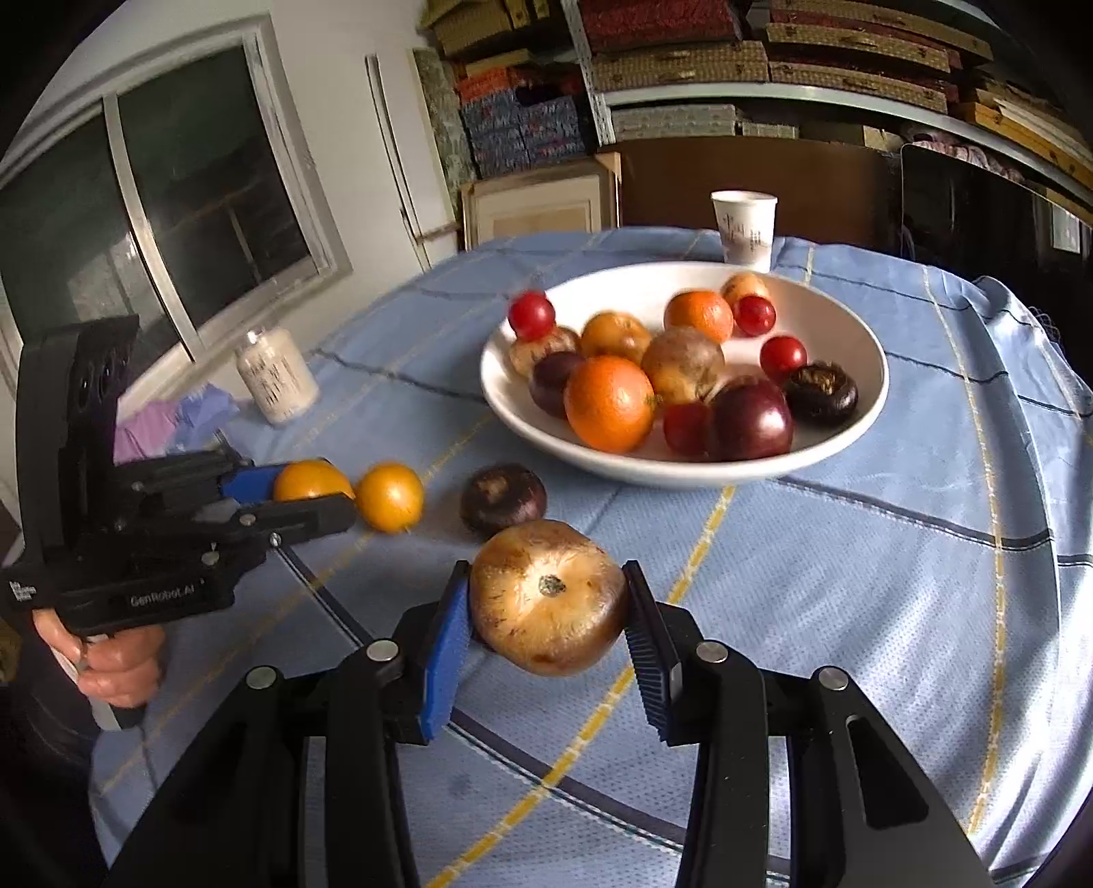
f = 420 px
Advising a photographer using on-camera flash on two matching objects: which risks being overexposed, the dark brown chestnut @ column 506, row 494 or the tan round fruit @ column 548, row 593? the tan round fruit
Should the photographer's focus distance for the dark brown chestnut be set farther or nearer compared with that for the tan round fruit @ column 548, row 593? farther
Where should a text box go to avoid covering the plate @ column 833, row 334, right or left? left
